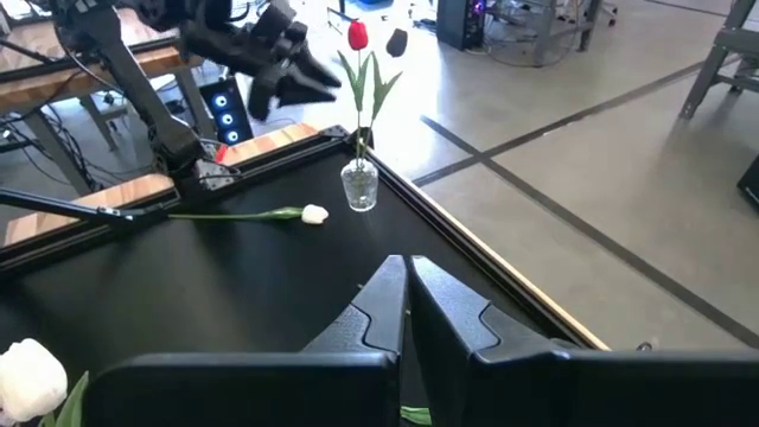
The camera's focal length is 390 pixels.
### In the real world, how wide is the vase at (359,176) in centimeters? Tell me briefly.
Somewhere near 6.6 cm.

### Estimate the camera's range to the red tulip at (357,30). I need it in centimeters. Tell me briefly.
It's 62.7 cm away.

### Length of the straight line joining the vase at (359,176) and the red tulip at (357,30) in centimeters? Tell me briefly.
About 24.7 cm apart.

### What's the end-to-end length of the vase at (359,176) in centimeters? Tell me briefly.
Probably 10.4 cm.

